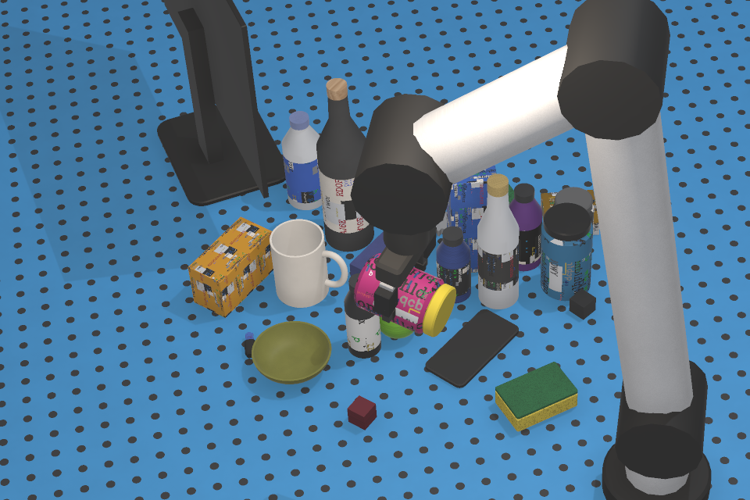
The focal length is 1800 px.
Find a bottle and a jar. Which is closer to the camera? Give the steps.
Bottle: pixel (301, 163), depth: about 276.6 cm
Jar: pixel (414, 299), depth: about 220.4 cm
Comparison: 220.4 < 276.6
Closer to the camera: jar
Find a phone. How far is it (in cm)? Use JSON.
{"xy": [472, 348], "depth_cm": 260.0}
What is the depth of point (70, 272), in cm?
276.6
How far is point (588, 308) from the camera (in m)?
2.634
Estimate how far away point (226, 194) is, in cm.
285.6
